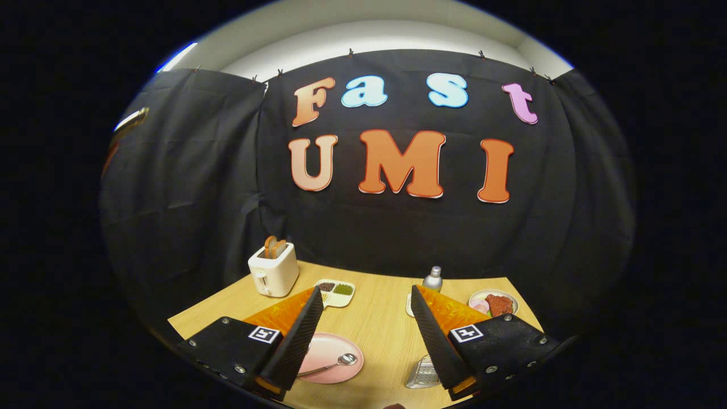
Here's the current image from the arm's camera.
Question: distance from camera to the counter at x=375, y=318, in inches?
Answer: Somewhere near 19.0 inches.

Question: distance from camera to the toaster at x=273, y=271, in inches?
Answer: Somewhere near 20.3 inches.

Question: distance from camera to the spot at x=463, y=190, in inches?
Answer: Somewhere near 25.5 inches.

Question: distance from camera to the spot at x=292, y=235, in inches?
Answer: Somewhere near 38.7 inches.

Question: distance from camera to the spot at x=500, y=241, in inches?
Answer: Somewhere near 25.2 inches.

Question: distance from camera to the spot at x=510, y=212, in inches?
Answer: Somewhere near 23.7 inches.

